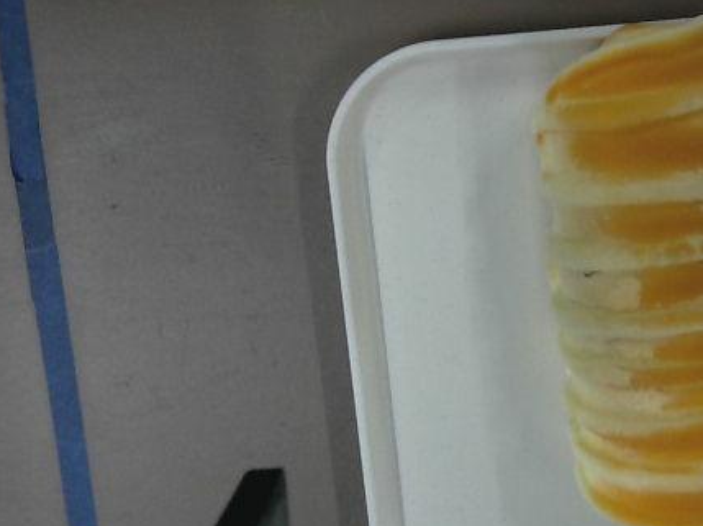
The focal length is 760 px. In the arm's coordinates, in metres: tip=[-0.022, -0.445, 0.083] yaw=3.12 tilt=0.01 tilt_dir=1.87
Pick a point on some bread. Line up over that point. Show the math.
Bread: at (659, 166)
Going straight down, the gripper lands at: (493, 351)
Gap right in the picture ≈ 0.042 m
Gap up in the picture ≈ 0.063 m
Picture right, in the arm's axes = (cos(yaw), sin(yaw)) = (cos(3.12), sin(3.12)) = (-1.000, 0.022)
Picture up, in the arm's axes = (-sin(yaw), cos(yaw)) = (-0.022, -1.000)
Move = gap right · picture right + gap up · picture up = 0.042 · (-1.000, 0.022) + 0.063 · (-0.022, -1.000) = (-0.043, -0.062) m
Target = tip + move = (-0.022, -0.445) + (-0.043, -0.062) = (-0.065, -0.507) m
Length of the move = √((-0.043)² + (-0.062)²) = 0.075 m
Lined up before moving (within 0.02 m)? 0.075 ≥ 0.02, so no
